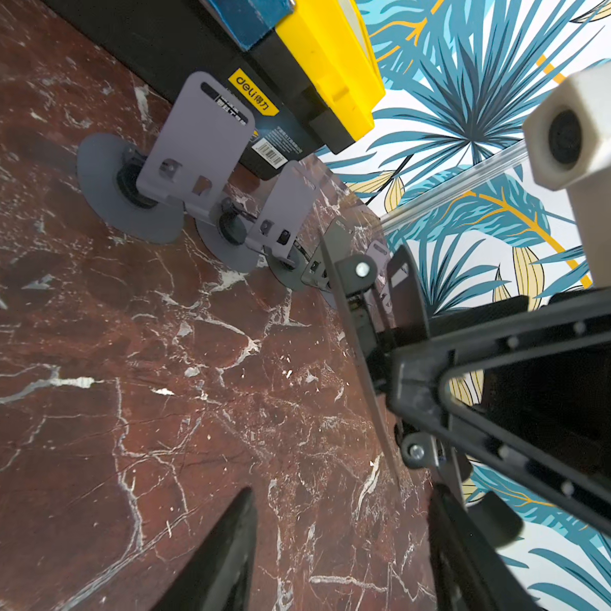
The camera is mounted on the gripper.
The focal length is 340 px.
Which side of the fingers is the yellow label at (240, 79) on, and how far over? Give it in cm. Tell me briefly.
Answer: Just about 9.6 cm left.
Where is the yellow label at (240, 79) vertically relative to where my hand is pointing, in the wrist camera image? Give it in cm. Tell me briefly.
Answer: Roughly 11.9 cm up.
